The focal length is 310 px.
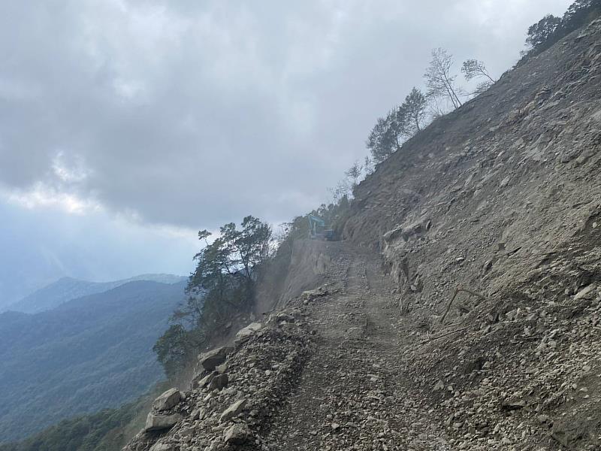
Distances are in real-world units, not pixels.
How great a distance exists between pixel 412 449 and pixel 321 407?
193 cm

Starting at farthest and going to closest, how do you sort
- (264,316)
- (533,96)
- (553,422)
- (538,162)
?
(264,316)
(533,96)
(538,162)
(553,422)

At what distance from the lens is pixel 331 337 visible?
1003 cm

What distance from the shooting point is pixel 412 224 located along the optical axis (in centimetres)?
1819

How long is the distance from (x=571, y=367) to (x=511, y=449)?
4.67 feet

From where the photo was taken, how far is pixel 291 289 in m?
25.4

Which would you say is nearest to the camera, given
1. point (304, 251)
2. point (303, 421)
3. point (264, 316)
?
point (303, 421)

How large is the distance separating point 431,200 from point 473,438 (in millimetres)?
16121

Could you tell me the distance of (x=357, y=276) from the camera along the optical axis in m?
18.6

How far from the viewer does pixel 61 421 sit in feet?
149

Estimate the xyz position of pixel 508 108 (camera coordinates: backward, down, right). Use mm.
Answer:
(-20844, -7733, 13800)

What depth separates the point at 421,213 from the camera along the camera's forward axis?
18.6m

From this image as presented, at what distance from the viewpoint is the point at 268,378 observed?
737 centimetres

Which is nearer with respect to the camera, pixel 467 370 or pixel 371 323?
pixel 467 370

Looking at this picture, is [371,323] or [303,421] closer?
[303,421]

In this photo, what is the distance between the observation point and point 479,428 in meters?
4.81

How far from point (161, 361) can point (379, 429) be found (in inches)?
1127

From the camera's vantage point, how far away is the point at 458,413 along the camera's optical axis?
5418 millimetres

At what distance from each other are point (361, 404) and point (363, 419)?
1.73 ft

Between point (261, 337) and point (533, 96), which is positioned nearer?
point (261, 337)

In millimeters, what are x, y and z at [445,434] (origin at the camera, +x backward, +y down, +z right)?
(-5246, 3473, 2409)

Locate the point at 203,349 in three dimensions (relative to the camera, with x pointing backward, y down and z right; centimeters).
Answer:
(-2833, 1119, -875)

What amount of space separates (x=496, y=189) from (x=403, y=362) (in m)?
8.63
